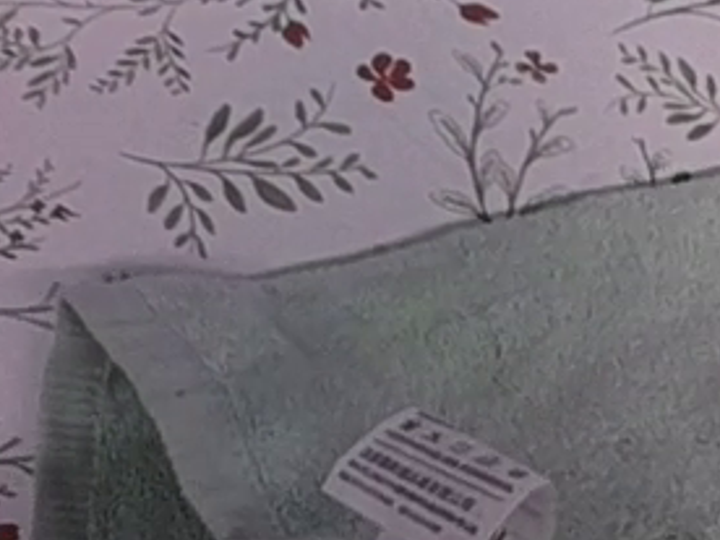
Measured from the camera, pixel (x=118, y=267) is 0.222 m away.
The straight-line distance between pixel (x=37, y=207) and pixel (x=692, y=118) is 0.191 m.
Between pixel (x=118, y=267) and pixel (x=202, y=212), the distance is 0.026 m.
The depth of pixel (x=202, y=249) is 0.226 m.
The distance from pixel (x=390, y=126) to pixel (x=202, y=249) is 0.063 m.
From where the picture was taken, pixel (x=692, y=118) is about 0.254 m away.
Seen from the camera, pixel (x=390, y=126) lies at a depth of 0.246 m.
